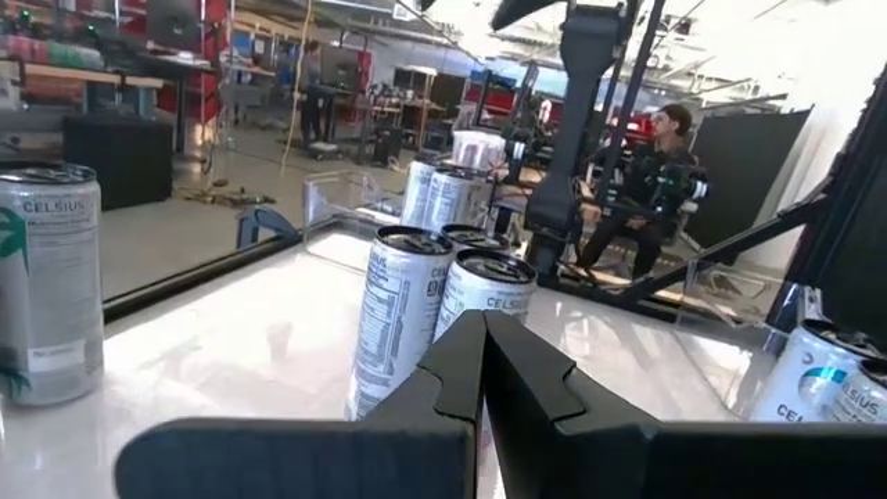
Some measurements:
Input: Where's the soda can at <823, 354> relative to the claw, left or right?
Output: Going by the photo, right.
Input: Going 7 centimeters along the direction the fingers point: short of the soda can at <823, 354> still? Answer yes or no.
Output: Yes.
